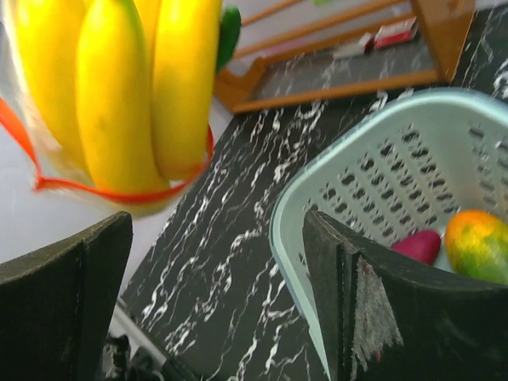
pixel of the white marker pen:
not in the image
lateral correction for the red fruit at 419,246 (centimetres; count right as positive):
+19.8
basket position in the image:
363,168
